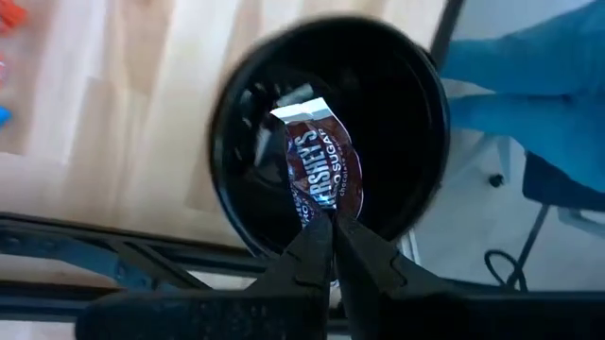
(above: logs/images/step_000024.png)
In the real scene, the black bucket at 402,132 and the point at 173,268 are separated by 19 centimetres, point to point.
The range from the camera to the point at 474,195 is 148 centimetres.
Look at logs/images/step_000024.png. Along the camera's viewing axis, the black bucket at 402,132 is 21 centimetres out.
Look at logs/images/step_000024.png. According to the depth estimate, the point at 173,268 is 22 centimetres from the camera.
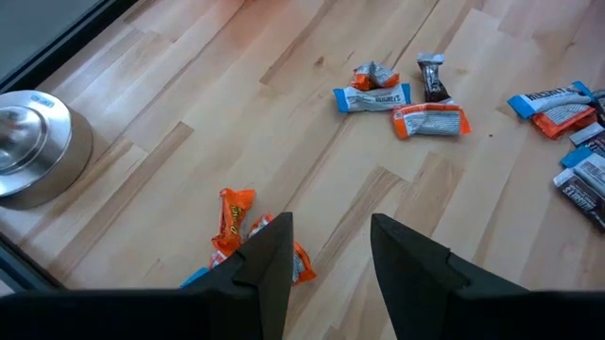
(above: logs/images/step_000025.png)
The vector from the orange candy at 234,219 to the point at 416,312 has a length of 24 centimetres.
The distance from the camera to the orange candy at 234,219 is 29 centimetres.
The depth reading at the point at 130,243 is 31 centimetres.
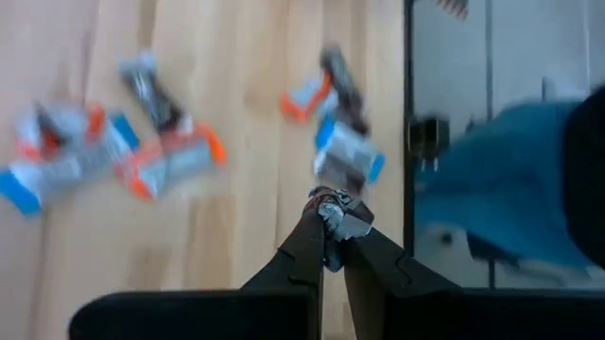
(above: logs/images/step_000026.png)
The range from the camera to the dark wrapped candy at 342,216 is 10 centimetres.
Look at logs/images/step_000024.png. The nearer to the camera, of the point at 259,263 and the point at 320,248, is the point at 320,248.
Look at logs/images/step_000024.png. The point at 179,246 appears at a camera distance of 26 centimetres.
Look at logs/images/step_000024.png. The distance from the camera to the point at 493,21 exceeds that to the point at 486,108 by 40 centimetres.
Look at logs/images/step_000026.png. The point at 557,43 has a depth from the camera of 239 centimetres.
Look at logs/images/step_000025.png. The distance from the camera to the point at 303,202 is 32 centimetres.
